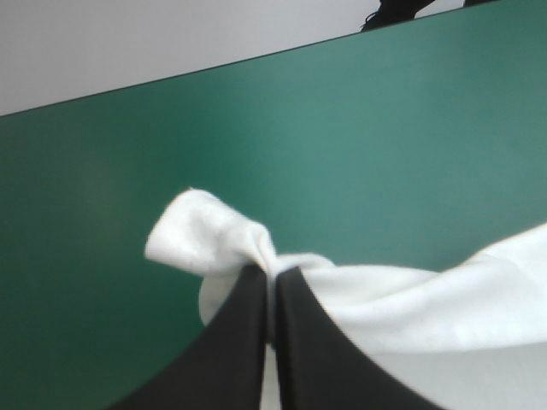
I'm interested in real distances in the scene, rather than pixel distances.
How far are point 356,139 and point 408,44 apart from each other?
11.4 cm

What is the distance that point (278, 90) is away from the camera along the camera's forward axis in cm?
41.5

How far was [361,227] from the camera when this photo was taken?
0.359 metres

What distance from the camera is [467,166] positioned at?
0.369 metres

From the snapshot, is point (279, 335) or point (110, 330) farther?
point (110, 330)

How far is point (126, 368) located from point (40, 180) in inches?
7.67

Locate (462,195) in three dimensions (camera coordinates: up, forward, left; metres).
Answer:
(-0.009, 0.361, -0.163)

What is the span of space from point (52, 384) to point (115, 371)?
0.052 meters

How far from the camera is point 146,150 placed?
1.331 ft

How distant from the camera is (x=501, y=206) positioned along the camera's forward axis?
0.354m

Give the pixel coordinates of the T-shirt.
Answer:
[209, 240]

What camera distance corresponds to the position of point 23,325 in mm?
358

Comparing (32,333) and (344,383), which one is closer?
(344,383)

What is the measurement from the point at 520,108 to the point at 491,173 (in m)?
0.070

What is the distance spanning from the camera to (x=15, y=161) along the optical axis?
1.365ft

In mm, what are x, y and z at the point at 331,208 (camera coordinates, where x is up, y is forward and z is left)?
(-22, 368, -53)

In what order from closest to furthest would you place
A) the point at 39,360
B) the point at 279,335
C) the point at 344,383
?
1. the point at 344,383
2. the point at 279,335
3. the point at 39,360

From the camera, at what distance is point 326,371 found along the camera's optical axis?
0.068 meters
